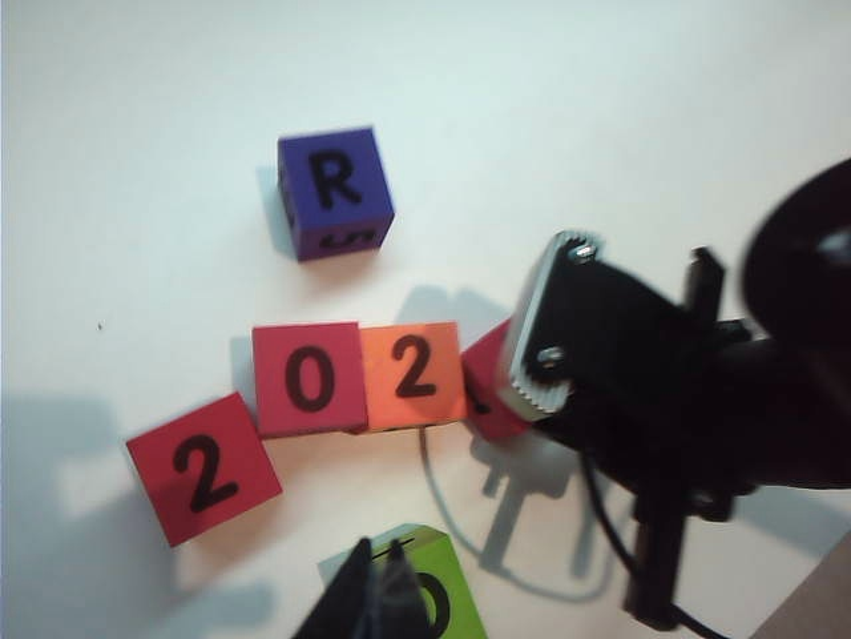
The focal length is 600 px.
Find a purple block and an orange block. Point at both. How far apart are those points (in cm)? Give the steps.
Purple block: pixel (333, 183), depth ≈ 31.0 cm
Orange block: pixel (412, 360), depth ≈ 30.1 cm
Difference across the image ≈ 9.9 cm
Depth difference = 31.0 - 30.1 = 0.9 cm
Distance = sqrt(difference across the image^2 + depth difference^2) = sqrt(9.9^2 + 0.9^2) = 9.9 cm
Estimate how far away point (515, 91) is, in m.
0.41
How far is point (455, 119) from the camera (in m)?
0.39
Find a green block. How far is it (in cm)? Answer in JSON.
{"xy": [454, 615], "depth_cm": 28.0}
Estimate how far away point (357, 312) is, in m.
0.35
